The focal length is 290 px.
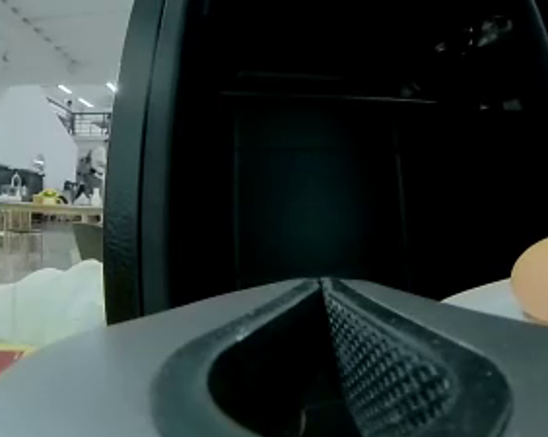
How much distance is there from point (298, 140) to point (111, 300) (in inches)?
15.52

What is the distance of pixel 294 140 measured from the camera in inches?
19.35

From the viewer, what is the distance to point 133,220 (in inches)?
6.58

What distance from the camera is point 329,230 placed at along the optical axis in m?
0.498

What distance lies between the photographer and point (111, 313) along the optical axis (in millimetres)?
171

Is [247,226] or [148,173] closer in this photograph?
[148,173]

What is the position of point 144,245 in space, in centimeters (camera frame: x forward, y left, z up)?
(16.8, 7.3, -1.7)

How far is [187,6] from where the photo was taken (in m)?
0.162

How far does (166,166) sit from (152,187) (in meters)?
0.014

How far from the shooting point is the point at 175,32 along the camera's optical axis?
0.529 ft

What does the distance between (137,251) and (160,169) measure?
48mm

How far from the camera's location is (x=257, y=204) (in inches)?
19.36

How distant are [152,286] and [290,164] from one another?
361mm

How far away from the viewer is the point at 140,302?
17.1cm

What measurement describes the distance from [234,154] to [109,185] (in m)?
0.334

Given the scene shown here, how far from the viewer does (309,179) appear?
0.495m

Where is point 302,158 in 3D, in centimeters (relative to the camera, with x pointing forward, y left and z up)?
(49.3, -4.7, 10.2)

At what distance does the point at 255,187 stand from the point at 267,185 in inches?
0.77

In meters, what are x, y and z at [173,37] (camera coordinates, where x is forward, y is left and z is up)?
(0.161, 0.068, 0.111)
